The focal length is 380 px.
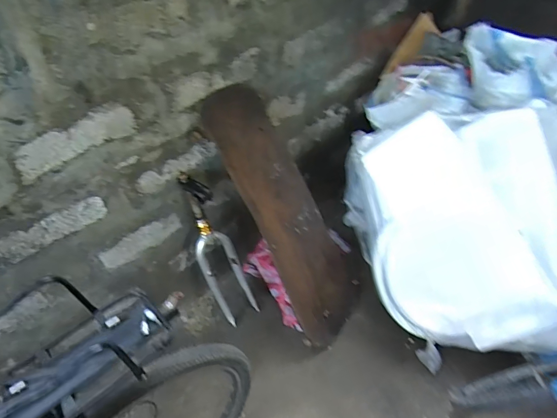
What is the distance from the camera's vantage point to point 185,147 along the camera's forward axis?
1122 millimetres

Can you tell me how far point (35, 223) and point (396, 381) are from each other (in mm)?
1182

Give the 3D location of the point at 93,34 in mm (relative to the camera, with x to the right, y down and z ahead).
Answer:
(-402, -377, 827)

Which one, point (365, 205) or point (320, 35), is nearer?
point (320, 35)

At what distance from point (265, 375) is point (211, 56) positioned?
3.429 ft

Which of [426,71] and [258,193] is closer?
[258,193]

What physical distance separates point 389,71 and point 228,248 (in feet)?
3.267

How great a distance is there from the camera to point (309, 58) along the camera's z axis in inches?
51.90

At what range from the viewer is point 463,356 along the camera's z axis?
4.173 feet

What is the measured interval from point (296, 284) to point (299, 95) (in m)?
0.683

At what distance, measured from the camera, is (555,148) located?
4.221ft

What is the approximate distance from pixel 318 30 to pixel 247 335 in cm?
111.5

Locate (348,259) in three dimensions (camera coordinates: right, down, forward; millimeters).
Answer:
(307, 224, 1677)

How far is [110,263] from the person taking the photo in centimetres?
116.5

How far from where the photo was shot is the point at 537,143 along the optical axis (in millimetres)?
1161

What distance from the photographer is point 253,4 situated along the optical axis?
1.063 m

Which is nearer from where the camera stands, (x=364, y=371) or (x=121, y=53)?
(x=121, y=53)

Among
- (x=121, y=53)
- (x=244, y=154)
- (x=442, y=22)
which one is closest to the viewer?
(x=121, y=53)

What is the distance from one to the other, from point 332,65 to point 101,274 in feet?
3.561

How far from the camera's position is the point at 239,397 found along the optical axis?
1091 millimetres

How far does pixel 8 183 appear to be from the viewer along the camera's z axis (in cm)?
85.9

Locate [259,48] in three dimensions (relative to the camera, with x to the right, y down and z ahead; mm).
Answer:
(-58, -481, 1148)

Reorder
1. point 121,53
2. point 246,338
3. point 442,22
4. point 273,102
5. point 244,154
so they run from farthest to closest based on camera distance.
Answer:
point 442,22, point 246,338, point 273,102, point 244,154, point 121,53
